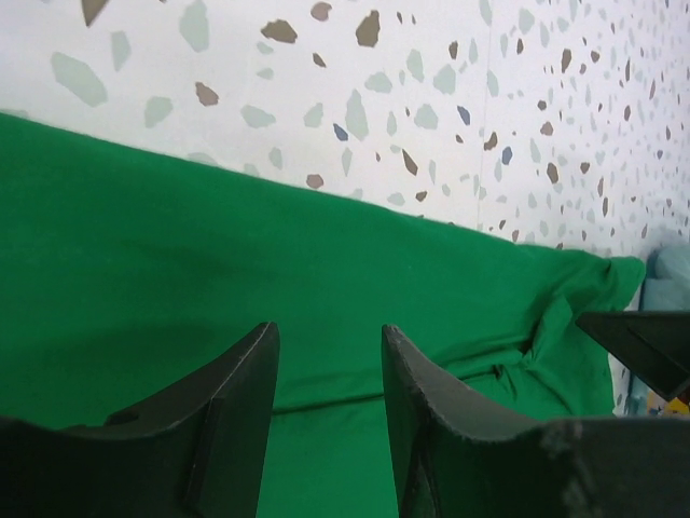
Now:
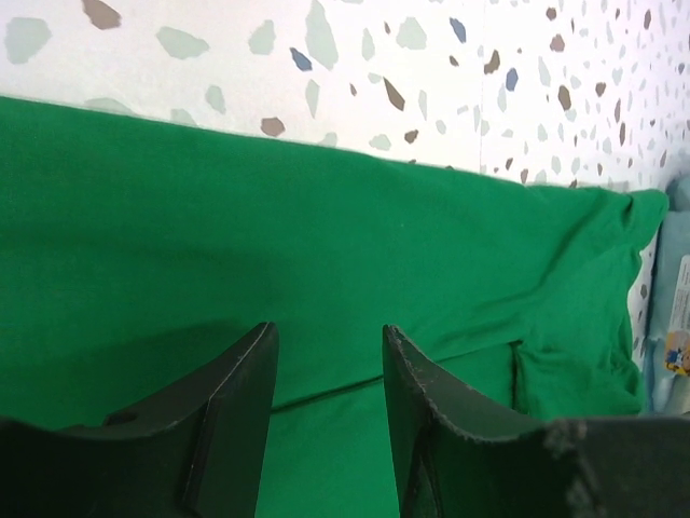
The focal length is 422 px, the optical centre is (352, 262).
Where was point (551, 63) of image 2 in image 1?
[541, 144]
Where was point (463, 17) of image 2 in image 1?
[468, 106]
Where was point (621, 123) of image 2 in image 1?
[604, 197]
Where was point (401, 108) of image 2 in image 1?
[414, 173]
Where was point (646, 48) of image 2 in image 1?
[626, 136]
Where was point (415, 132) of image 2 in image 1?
[425, 192]
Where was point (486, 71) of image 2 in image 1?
[486, 148]
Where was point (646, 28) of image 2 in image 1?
[626, 120]
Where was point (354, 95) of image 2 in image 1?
[378, 161]
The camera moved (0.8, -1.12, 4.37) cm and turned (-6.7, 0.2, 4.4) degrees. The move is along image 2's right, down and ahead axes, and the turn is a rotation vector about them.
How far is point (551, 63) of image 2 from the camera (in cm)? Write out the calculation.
In image 1: (541, 144)
Lens distortion: small
With the camera's turn undone = (541, 144) rotated by (6.7, -0.2, -4.4) degrees = (535, 74)
Disparity in x = 535 - 551 = -16 px
Pixels from centre = 535 - 352 = 183 px
Depth = (focal length * move right - pixels from centre * move ahead) / disparity = (422 * 0.8 - 183 * 4.37) / (-16) = (337.6 - 799.71) / (-16) = -462.11 / (-16) = 28.9 cm
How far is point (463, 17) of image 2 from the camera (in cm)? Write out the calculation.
In image 1: (468, 106)
Lens distortion: small
With the camera's turn undone = (468, 106) rotated by (6.7, -0.2, -4.4) degrees = (458, 38)
Disparity in y = 38 - 17 = 21 px
Pixels from centre = 38 - 262 = -224 px
Depth = (focal length * move down - pixels from centre * move ahead) / disparity = (422 * (-1.12) - (-224) * 4.37) / 21 = (-472.64 - (-978.88)) / 21 = 506.24 / 21 = 24.1 cm
